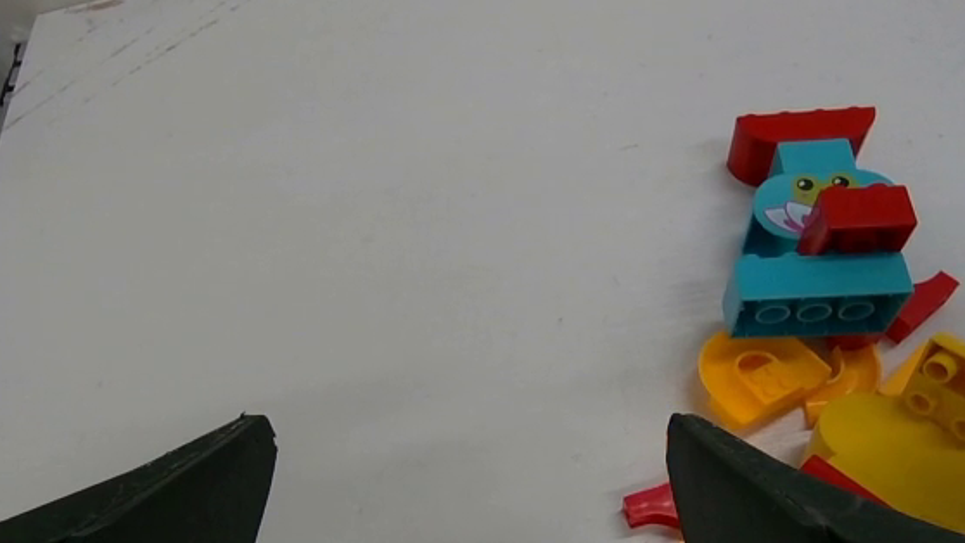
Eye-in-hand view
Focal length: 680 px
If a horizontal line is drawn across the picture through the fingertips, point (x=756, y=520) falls below it.
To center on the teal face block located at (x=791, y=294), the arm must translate right.
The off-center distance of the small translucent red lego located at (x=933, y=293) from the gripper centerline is 19 cm right.
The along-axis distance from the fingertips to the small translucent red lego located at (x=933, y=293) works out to 12 cm.
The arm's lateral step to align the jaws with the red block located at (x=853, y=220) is 14 cm right.
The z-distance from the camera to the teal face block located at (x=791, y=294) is 26 cm.
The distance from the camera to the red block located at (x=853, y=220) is 25 cm.
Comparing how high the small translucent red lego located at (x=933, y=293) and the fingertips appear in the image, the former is higher.
